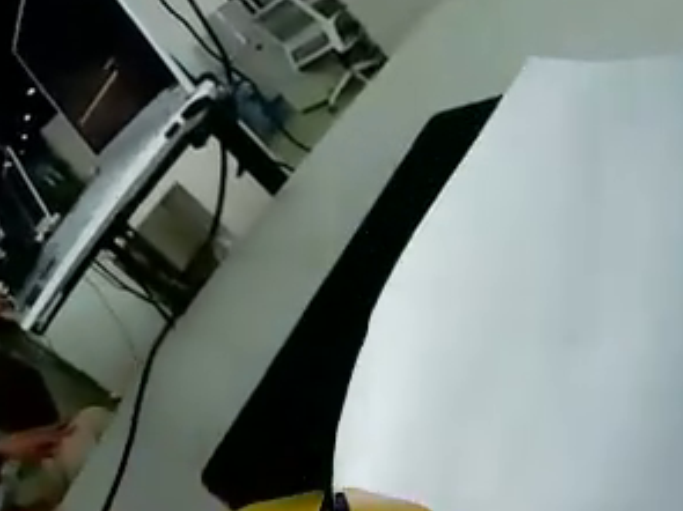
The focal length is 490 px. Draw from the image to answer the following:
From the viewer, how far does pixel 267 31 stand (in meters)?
3.12

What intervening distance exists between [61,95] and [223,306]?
417 millimetres

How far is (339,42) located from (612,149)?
2.93 m

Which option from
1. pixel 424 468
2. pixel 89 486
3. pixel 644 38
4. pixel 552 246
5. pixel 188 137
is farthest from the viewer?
pixel 188 137

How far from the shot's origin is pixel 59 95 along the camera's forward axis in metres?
0.56

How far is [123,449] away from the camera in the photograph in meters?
0.34

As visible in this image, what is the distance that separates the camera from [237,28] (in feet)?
10.77

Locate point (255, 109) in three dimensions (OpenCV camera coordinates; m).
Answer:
(-0.659, -1.144, 3.664)

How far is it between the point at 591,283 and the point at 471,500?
0.10 meters

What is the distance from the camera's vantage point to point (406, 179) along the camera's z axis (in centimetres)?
34.5

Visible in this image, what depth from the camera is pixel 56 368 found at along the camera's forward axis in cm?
156.3

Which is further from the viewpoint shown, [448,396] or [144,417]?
[144,417]

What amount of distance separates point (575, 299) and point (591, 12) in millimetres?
315

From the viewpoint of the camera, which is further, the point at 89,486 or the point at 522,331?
the point at 89,486

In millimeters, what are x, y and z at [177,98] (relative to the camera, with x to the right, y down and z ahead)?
(-145, -143, 405)

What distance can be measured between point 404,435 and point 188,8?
4440 millimetres

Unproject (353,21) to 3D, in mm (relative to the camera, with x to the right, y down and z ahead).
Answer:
(84, -1505, 2894)

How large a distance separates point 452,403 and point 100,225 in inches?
11.82

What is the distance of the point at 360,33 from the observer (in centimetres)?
293.5

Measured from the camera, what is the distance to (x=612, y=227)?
0.19m

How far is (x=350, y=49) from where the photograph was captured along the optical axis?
118.85 inches

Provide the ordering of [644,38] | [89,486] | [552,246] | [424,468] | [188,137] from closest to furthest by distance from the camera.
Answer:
[424,468], [552,246], [644,38], [89,486], [188,137]

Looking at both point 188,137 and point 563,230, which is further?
point 188,137
